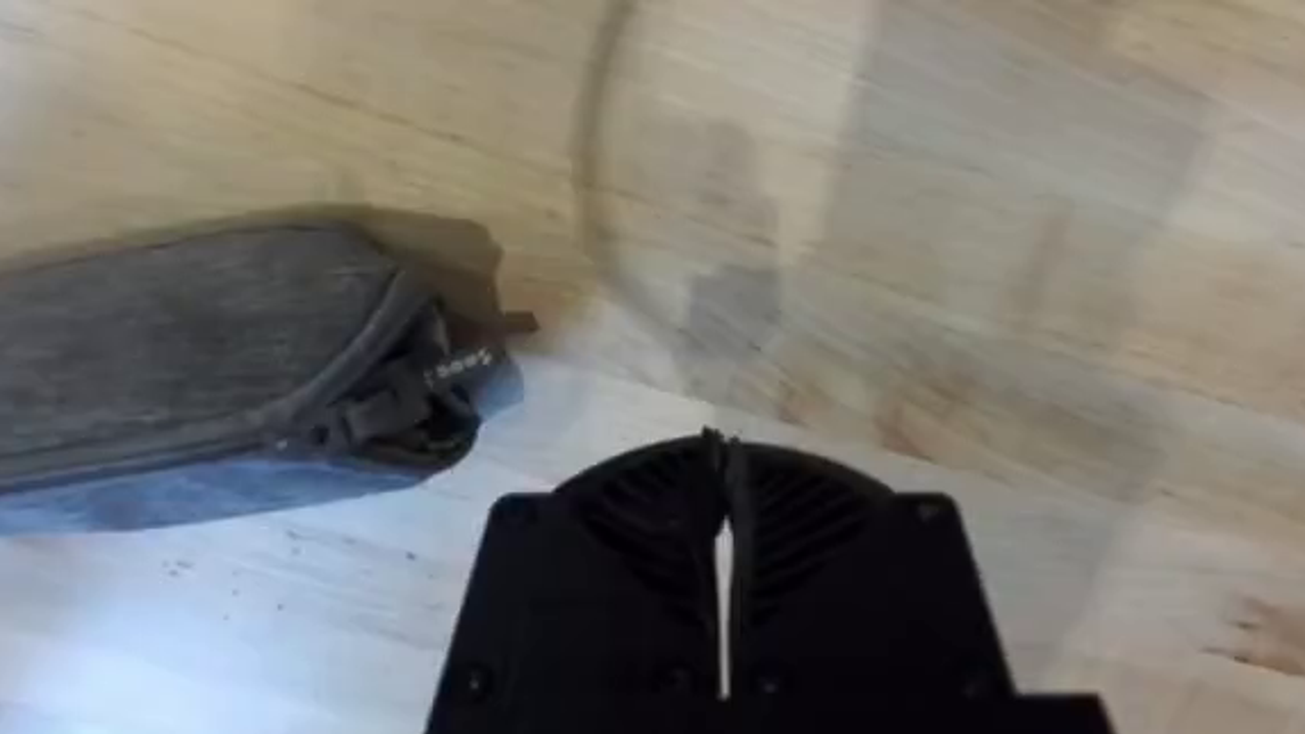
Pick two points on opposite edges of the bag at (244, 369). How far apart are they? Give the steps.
True span: about 8.4 cm
Opposite edges: (223, 234), (267, 508)
Span in the image = sqrt((267 - 223)^2 + (508 - 234)^2) = 278 px
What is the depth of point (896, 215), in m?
0.247
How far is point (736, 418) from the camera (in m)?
0.279
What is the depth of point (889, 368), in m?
0.267
